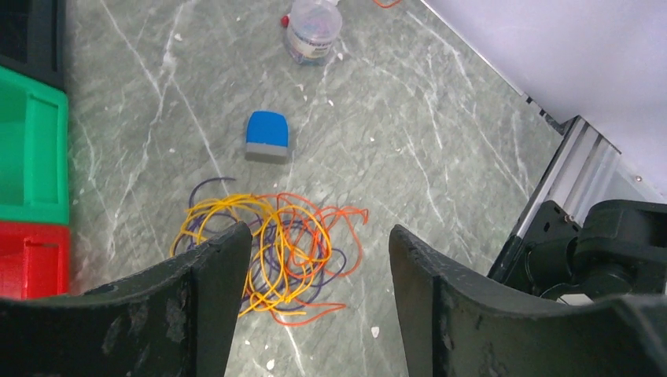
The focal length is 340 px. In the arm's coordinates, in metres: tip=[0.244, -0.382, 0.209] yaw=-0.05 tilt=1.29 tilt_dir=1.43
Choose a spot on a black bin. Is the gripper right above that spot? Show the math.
Black bin: pixel (31, 17)
Going straight down, the gripper lands at: (264, 283)
Gap right in the image ≈ -0.227 m
Gap up in the image ≈ 0.210 m
Image right, in the arm's axes = (cos(yaw), sin(yaw)) = (cos(-0.05), sin(-0.05)) = (0.999, -0.050)
Image up, in the arm's axes = (-sin(yaw), cos(yaw)) = (0.050, 0.999)
Move = gap right × image right + gap up × image up = -0.227 × (0.999, -0.050) + 0.210 × (0.050, 0.999) = (-0.216, 0.221) m
Target = tip + move = (0.244, -0.382) + (-0.216, 0.221) = (0.028, -0.161) m
Length of the move = √((-0.216)² + 0.221²) = 0.309 m
Lined up (within 0.02 m)? 0.309 ≥ 0.02, so no
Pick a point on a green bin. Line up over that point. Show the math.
Green bin: pixel (33, 104)
Going straight down, the gripper lands at: (264, 283)
Gap right in the image ≈ -0.203 m
Gap up in the image ≈ 0.127 m
Image right, in the arm's axes = (cos(yaw), sin(yaw)) = (cos(-0.05), sin(-0.05)) = (0.999, -0.050)
Image up, in the arm's axes = (-sin(yaw), cos(yaw)) = (0.050, 0.999)
Move = gap right × image right + gap up × image up = -0.203 × (0.999, -0.050) + 0.127 × (0.050, 0.999) = (-0.196, 0.137) m
Target = tip + move = (0.244, -0.382) + (-0.196, 0.137) = (0.048, -0.245) m
Length of the move = √((-0.196)² + 0.137²) = 0.239 m
Lined up before moving (within 0.02 m)? 0.239 ≥ 0.02, so no
